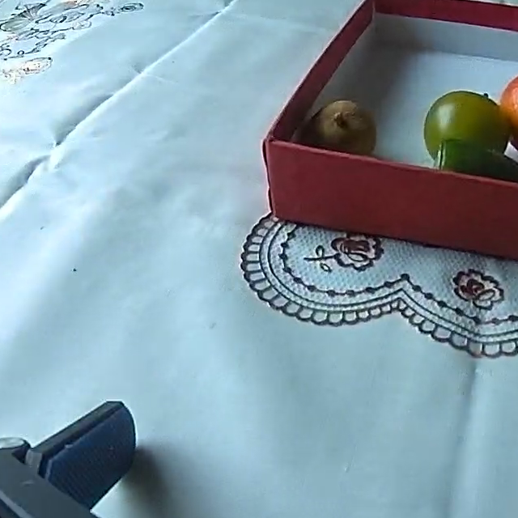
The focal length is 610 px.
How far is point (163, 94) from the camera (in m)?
0.306
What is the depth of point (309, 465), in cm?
15.0
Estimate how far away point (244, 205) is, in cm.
23.3
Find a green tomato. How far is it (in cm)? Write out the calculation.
Location: (461, 114)
Endpoints: (423, 126), (506, 119)
Apparent size = √((506 - 423)² + (126 - 119)²) = 83 px
True size ≈ 3.3 cm
Depth = focal length · true size / apparent size = 610 · 3.3 / 83 = 24.3 cm
